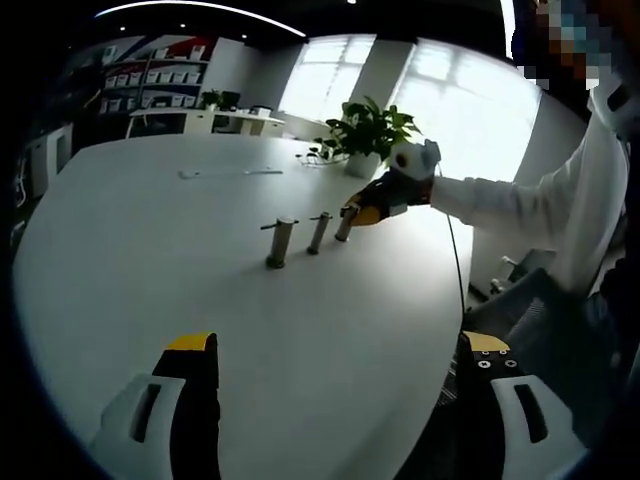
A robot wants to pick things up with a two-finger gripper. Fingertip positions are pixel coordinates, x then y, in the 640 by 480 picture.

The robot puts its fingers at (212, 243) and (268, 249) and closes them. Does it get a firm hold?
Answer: No

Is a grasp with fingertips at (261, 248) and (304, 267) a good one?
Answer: No

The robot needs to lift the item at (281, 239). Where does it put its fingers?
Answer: [[260, 234], [299, 250]]

